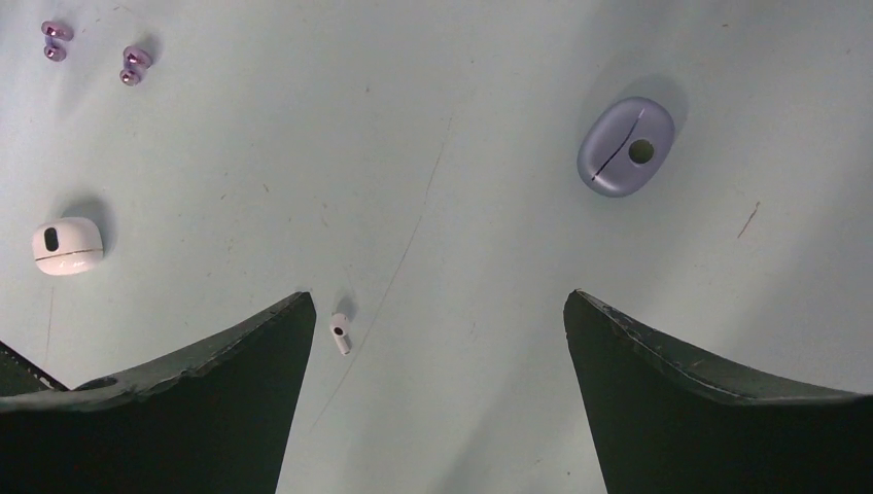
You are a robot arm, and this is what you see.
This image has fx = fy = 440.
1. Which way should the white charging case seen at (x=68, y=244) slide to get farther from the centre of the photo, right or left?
Left
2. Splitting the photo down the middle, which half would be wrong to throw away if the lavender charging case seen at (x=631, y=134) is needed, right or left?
Right
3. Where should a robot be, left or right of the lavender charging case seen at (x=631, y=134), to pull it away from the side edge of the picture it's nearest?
Left
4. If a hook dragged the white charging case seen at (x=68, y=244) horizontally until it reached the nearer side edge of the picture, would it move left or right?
Left
